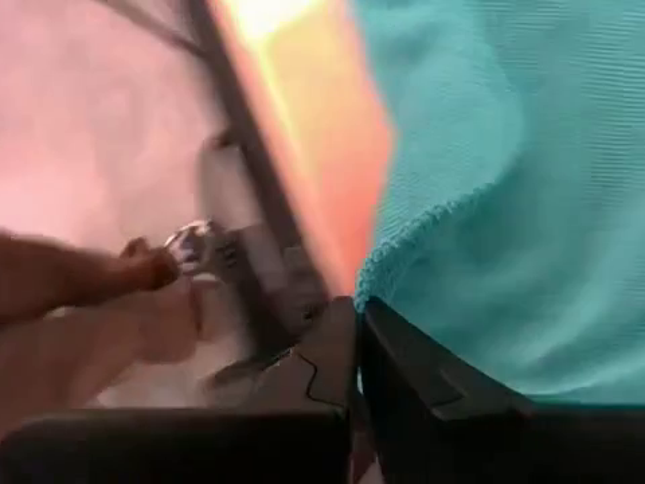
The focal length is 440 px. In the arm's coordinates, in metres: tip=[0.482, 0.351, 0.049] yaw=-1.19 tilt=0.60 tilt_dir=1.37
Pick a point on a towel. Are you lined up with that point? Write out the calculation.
Towel: pixel (524, 202)
Spot straight below the gripper: (410, 296)
Error right in the picture ≈ 0.033 m
Error up in the picture ≈ 0.030 m
Picture right, in the arm's axes = (cos(yaw), sin(yaw)) = (cos(-1.19), sin(-1.19)) = (0.372, -0.928)
Picture up, in the arm's axes = (-sin(yaw), cos(yaw)) = (0.928, 0.372)
Move = error right * picture right + error up * picture up = 0.033 * (0.372, -0.928) + 0.030 * (0.928, 0.372) = (0.040, -0.019) m
Goal = tip + move = (0.482, 0.351) + (0.040, -0.019) = (0.522, 0.332) m
Distance to move = sqrt(0.040^2 + (-0.019)^2) = 0.044 m
Lined up (within 0.02 m)? 0.044 >= 0.02, so no
